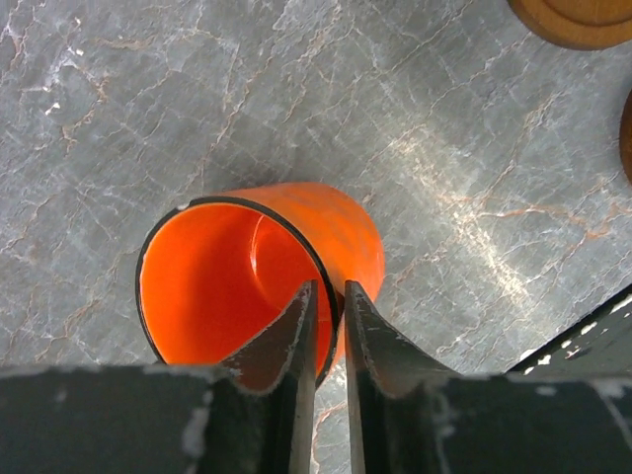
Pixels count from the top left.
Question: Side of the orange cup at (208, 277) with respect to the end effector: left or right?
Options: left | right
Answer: left

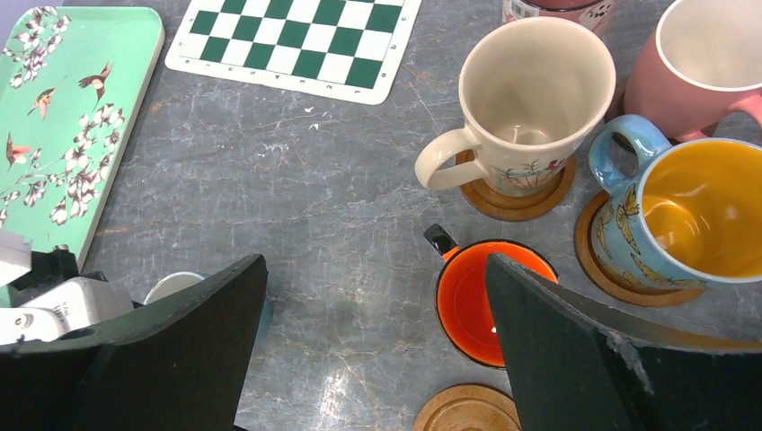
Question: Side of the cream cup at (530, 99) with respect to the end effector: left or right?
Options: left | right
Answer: right

